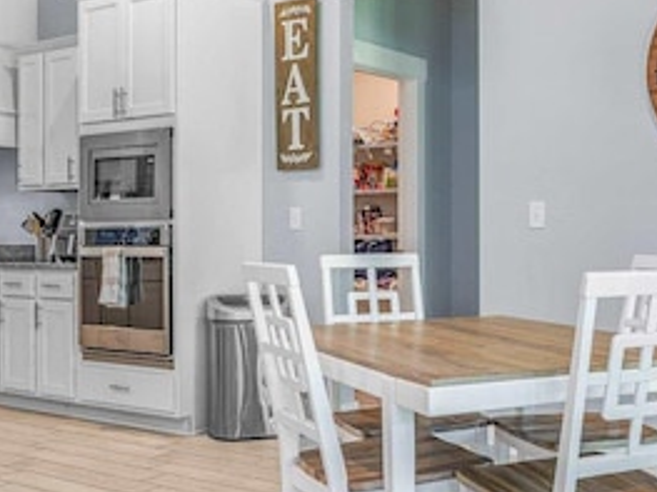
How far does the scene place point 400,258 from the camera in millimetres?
3430

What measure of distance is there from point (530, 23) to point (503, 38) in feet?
0.51

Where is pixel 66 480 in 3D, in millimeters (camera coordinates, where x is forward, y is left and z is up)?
(4026, 1078, -988)

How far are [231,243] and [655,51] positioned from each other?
252 cm

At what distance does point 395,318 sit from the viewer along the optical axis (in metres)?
3.16

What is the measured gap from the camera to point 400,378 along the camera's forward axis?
185 centimetres

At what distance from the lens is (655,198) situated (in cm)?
369

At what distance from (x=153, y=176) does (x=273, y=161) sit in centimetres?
65

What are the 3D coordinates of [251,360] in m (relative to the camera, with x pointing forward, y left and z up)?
(4.72, 0.38, -0.59)

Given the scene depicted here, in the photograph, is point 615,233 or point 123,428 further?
point 123,428

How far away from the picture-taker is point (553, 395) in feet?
6.19

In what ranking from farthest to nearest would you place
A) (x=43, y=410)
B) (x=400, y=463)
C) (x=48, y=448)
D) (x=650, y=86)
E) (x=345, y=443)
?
(x=43, y=410) → (x=48, y=448) → (x=650, y=86) → (x=345, y=443) → (x=400, y=463)

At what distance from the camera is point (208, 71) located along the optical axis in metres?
4.97

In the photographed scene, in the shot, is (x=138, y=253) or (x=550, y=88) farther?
(x=138, y=253)

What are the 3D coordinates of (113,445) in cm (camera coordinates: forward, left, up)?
(470, 104, -99)

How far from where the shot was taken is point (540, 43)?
13.2 feet

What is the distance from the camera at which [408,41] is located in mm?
6093

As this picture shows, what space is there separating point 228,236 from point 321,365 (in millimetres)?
2936

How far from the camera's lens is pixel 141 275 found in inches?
196

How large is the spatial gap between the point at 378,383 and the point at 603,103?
7.80ft

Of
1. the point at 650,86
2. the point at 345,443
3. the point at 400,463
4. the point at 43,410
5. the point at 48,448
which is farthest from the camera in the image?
the point at 43,410

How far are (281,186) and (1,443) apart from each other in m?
1.92
